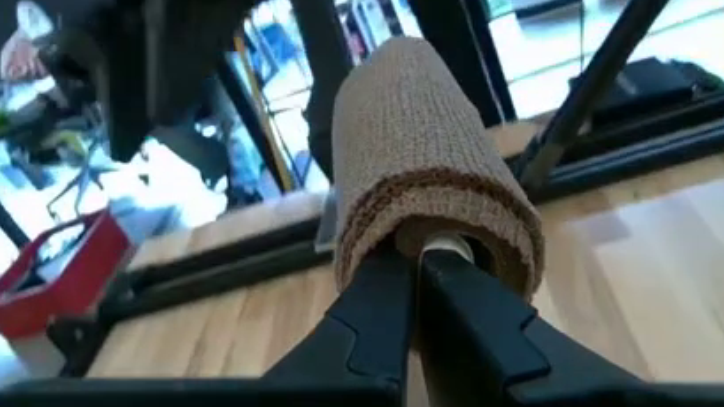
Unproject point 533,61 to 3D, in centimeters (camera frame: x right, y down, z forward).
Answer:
(77.2, -64.4, 256.5)

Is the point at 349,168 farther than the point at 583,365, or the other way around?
the point at 349,168

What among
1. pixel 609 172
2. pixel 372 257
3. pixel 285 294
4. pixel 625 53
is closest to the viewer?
pixel 372 257

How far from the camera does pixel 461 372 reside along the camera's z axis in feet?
0.242

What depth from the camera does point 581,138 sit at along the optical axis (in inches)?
23.13

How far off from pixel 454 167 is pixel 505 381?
0.056 m

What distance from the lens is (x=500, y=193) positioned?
0.360ft

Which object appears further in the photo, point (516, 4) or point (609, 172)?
point (516, 4)

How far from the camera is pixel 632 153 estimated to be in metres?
0.544

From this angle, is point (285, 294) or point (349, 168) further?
point (285, 294)

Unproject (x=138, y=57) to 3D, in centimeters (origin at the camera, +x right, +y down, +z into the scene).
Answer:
(-11.5, -7.5, 28.8)

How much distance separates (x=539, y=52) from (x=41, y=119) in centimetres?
212.4

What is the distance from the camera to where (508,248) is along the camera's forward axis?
0.352 feet

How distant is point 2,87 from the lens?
2935mm

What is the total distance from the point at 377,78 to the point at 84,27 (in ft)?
0.685

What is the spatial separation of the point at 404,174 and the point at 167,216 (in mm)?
2949

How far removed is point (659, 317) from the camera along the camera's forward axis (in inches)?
16.21

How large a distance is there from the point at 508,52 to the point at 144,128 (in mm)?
2727

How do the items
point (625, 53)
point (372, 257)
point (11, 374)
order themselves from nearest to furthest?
point (372, 257) → point (625, 53) → point (11, 374)

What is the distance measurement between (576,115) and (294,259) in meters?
0.325

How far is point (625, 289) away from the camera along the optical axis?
444 millimetres

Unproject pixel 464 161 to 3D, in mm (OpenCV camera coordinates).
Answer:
(20, -8, 112)

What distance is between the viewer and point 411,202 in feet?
0.346
